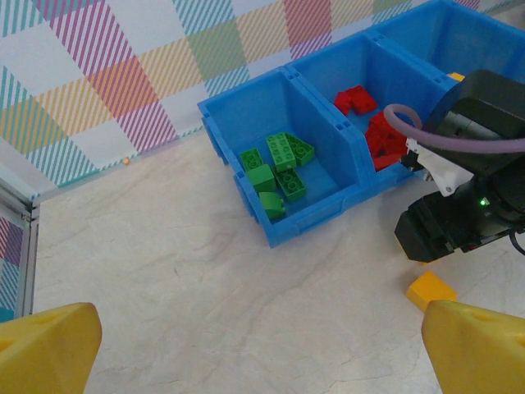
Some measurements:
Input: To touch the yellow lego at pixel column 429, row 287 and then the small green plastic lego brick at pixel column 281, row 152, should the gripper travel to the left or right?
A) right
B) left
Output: B
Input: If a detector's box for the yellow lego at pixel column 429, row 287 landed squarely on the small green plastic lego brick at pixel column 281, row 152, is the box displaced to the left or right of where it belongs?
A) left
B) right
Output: A
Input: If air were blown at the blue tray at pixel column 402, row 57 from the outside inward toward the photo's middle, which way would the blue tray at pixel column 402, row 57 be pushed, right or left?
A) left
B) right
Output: A
